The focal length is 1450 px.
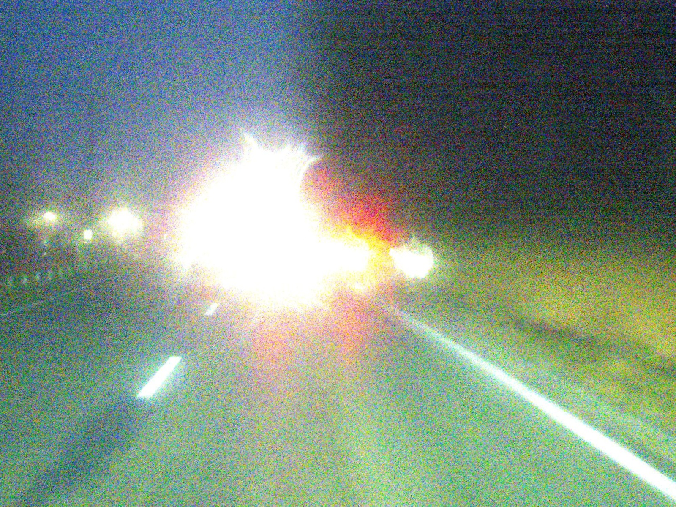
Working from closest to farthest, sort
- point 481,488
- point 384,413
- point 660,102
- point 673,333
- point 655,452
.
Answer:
1. point 481,488
2. point 655,452
3. point 384,413
4. point 673,333
5. point 660,102

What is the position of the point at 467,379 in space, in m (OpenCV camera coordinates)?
(1.46, 1.41, 16.34)

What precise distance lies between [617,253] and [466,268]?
518 inches

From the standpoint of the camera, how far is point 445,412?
12949 mm

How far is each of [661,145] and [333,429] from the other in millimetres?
15512

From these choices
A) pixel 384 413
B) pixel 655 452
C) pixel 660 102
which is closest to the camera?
pixel 655 452

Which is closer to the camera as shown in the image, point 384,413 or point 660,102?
point 384,413

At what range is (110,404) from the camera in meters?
13.5

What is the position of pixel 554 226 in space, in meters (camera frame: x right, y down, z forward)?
(5.41, -0.68, 36.18)

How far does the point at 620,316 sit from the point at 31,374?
26.5 feet

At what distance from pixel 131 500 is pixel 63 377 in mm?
7770

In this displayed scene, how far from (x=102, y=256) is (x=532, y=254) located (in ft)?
109

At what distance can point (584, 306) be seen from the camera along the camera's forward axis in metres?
21.5

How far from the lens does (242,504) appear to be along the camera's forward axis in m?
8.59

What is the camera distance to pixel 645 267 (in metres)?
22.2

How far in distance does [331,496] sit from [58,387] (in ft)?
22.4

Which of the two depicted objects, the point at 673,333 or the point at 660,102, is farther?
the point at 660,102

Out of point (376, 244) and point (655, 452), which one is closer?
point (655, 452)

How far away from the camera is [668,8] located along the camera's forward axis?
26.2 meters

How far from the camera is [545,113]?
36265 millimetres

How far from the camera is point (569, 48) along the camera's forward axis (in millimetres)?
32293

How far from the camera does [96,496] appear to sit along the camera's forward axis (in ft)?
28.1

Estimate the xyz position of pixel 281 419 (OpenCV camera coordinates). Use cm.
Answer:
(-48, 140, 1223)
